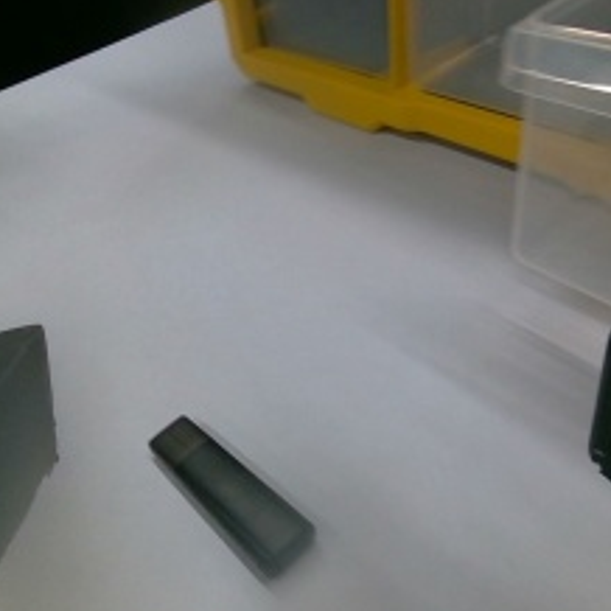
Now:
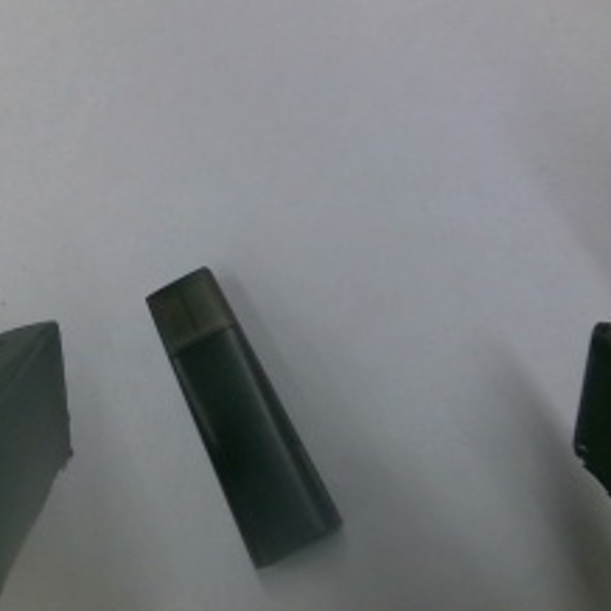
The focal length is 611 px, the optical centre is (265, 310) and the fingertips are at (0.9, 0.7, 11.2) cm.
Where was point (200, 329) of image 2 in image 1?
[187, 448]
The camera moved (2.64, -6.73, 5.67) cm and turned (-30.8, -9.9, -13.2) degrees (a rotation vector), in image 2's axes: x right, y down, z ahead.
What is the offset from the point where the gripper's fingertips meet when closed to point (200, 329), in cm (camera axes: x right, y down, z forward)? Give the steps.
Same point in image 1: (187, 448)
Lens distortion: small
Without the rotation = (187, 448) rotated by (30.8, 9.9, 13.2) degrees = (303, 103)
Shift in y = 103 - 329 = -226 px
Pixels from centre = 103 - 310 = -207 px
Depth = (focal length × move down - pixels from centre × move ahead) / shift = (611 × (-6.73) - (-207) × 5.67) / (-226) = (-4112.03 - (-1173.69)) / (-226) = -2938.34 / (-226) = 13.0 cm
Right of the camera = (x - centre x) × depth / focal length = (200 - 265) × 13.0 / 611 = -1.4 cm
Down from the camera = (y - centre y) × depth / focal length = (329 - 310) × 13.0 / 611 = 0.4 cm
Offset = (right, down, depth) - fingertips = (-1.4, 0.4, 13.0) - (0.9, 0.7, 11.2) = (-2.3, -0.3, 1.8) cm
Between the fingers? no
